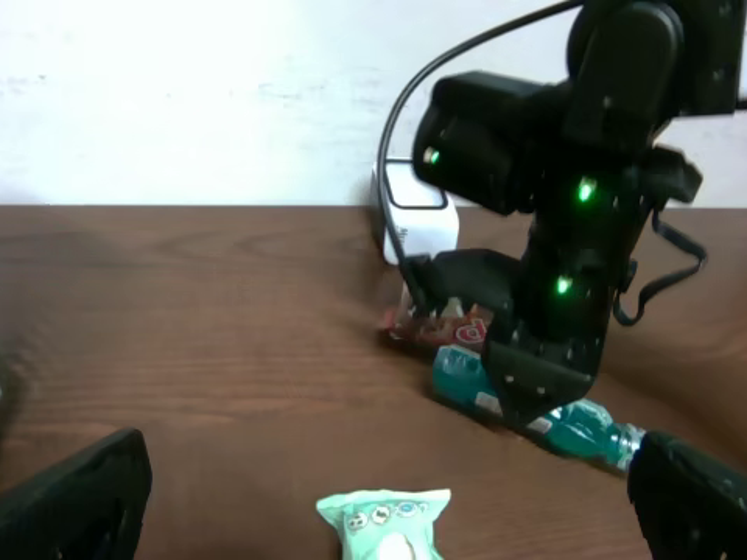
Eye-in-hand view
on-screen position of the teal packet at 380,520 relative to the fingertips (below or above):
below
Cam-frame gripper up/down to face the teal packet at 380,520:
down
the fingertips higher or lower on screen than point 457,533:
higher
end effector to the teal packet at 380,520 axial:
5.4 inches
